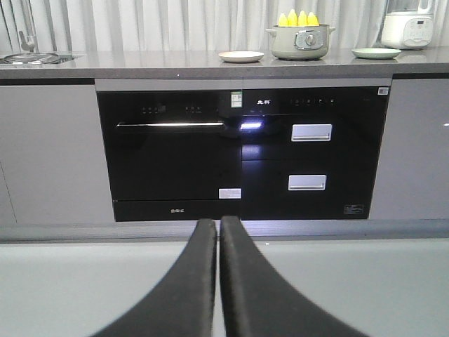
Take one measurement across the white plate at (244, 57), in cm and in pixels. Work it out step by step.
Real span ≈ 16.9 cm
Endpoints: (220, 57), (262, 57)
Span in pixels = 262 − 220 = 42 px
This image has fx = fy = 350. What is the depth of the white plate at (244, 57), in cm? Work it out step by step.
Distance from the camera = focal length × real span / span in pixels = 350 × 16.9 / 42 = 140.8 cm
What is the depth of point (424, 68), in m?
1.337
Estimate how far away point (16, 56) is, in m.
1.611
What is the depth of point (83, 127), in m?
1.424
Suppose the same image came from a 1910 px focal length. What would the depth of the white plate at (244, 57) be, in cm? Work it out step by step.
Distance from the camera = focal length × real span / span in pixels = 1910 × 16.9 / 42 = 768.5 cm
